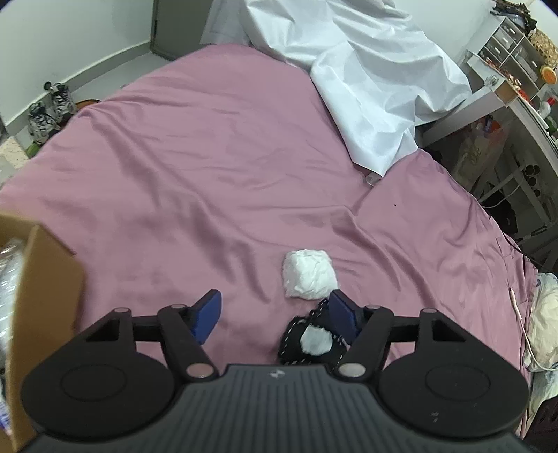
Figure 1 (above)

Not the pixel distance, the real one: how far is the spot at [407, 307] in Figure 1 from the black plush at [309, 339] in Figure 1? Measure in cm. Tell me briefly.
Just about 13.0 cm.
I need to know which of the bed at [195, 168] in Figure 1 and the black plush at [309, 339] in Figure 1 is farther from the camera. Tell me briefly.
Looks like the bed.
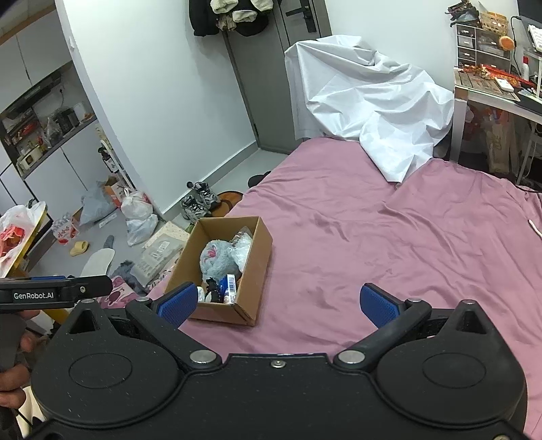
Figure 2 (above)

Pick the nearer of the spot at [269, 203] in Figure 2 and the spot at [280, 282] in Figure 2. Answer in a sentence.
That's the spot at [280, 282] in Figure 2.
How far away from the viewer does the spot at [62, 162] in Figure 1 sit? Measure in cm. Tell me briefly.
Approximately 21.0 cm.
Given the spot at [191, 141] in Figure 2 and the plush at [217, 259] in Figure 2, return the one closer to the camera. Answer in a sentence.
The plush at [217, 259] in Figure 2 is nearer the lens.
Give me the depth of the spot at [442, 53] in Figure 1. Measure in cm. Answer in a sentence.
I'd estimate 37.2 cm.
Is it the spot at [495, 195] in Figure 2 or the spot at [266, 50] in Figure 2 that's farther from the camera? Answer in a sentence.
The spot at [266, 50] in Figure 2 is deeper.
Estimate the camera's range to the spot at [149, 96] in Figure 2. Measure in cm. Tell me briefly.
112.6 cm, roughly.
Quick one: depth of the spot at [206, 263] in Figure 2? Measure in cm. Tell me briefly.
Estimated at 47.9 cm.
